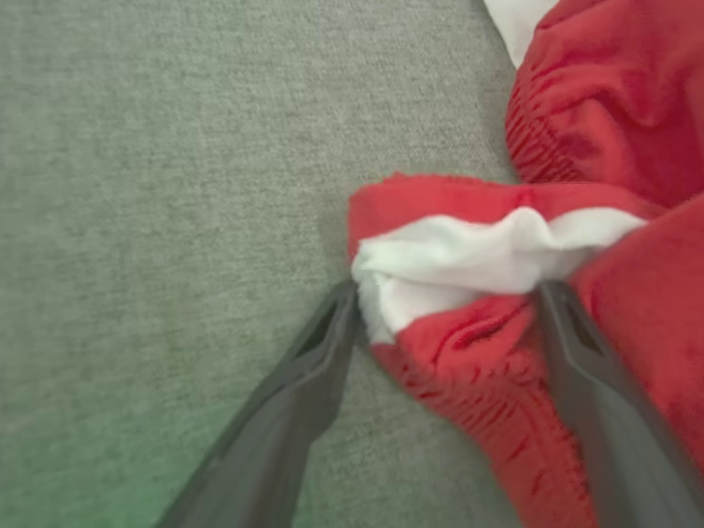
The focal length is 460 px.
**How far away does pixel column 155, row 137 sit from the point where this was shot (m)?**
0.104 metres

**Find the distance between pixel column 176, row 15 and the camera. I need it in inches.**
4.6 inches

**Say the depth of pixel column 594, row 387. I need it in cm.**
6.9 centimetres

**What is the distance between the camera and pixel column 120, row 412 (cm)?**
8.5 centimetres

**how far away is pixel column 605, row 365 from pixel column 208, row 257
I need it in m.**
0.078 metres

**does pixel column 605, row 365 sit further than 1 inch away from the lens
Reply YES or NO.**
YES

